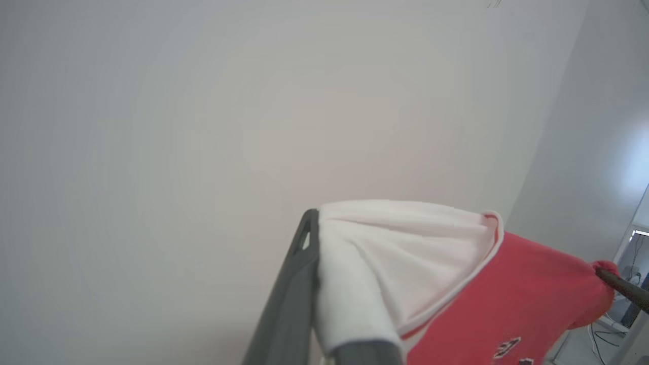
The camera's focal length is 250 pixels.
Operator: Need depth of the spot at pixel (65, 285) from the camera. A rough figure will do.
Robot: 30 centimeters
